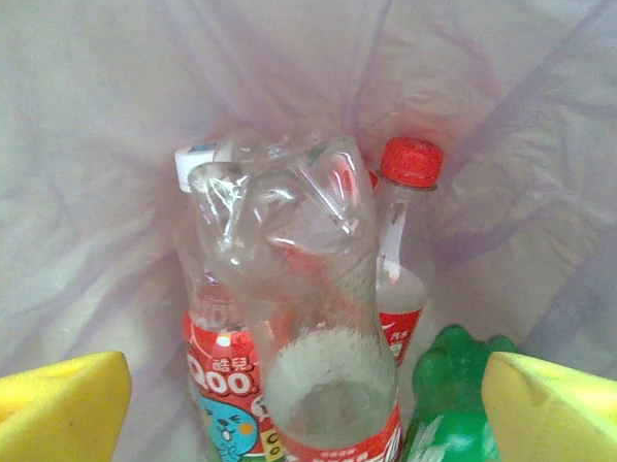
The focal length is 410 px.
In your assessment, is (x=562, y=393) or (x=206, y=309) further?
(x=206, y=309)

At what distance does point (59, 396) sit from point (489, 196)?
0.643 ft

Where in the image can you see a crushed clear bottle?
(303, 321)

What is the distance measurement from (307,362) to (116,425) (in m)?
0.08

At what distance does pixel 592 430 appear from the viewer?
6.2cm

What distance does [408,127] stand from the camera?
0.19 meters

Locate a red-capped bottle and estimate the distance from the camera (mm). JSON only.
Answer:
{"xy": [407, 237], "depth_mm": 232}

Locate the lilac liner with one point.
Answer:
(283,73)

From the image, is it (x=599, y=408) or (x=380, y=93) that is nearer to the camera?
(x=599, y=408)

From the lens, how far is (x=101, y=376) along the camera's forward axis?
0.08 meters

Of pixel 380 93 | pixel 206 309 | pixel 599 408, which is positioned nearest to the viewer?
pixel 599 408

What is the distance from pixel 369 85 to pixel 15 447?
150mm

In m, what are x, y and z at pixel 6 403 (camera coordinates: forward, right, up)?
(0.071, -0.054, -0.031)

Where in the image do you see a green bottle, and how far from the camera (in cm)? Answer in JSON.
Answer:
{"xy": [453, 414], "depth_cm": 17.7}

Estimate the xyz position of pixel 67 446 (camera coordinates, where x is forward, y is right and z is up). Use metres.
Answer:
(0.072, -0.043, -0.039)

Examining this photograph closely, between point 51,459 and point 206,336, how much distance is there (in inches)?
4.97

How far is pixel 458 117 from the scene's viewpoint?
17.4 centimetres

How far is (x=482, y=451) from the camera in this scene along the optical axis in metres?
0.17

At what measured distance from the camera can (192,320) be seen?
0.20 m

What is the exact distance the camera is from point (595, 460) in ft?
0.20

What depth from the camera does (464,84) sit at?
154 mm
